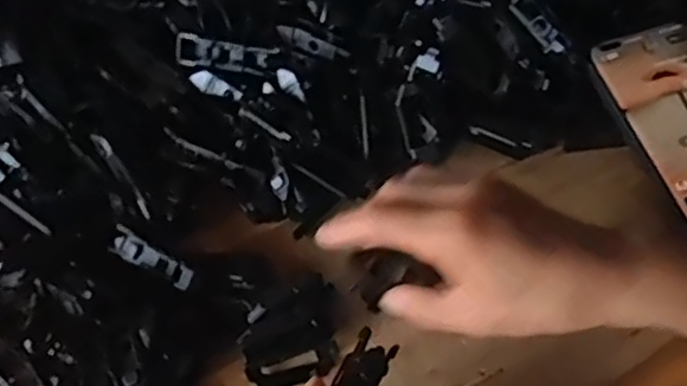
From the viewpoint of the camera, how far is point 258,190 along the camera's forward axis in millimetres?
442

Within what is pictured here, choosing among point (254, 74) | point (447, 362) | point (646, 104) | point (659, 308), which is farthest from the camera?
point (254, 74)

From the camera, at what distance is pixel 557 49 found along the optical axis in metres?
0.44

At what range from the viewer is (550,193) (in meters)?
0.43

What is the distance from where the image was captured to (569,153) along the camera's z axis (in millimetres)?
443

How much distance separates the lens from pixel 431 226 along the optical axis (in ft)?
1.01

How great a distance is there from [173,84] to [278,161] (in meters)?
0.10

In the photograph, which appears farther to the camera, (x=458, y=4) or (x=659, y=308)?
(x=458, y=4)

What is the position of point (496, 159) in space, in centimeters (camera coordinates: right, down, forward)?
(10.0, -2.2, 45.3)

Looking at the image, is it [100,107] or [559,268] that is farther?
[100,107]

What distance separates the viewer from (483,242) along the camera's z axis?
0.30m

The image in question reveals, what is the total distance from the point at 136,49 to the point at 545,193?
0.28 metres

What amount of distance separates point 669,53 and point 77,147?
37.1 centimetres

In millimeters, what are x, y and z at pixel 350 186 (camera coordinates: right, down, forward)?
(5, -4, 434)

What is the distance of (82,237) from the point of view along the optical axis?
42.2cm

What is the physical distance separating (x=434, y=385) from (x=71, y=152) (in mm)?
255

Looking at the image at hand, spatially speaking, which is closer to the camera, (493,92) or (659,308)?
(659,308)

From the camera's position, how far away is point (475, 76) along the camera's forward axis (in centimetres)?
44.1

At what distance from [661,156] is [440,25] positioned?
0.15m

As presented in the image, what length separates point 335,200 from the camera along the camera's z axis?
43.2cm

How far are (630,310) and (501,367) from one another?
0.10 meters

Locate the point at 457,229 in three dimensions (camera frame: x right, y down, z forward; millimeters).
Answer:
(50, 16, 302)

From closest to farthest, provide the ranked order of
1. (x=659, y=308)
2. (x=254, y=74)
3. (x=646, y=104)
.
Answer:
(x=659, y=308) → (x=646, y=104) → (x=254, y=74)
